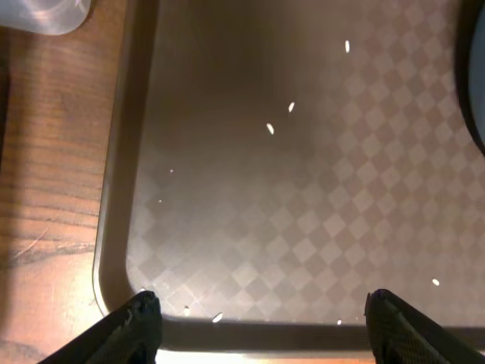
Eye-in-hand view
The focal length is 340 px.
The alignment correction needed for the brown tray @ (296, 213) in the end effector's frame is 0.9 inches to the right and 1.3 inches down.
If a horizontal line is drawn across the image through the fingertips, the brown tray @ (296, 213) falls above it.
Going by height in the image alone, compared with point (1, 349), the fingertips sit higher.
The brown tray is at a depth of 8.1 inches.
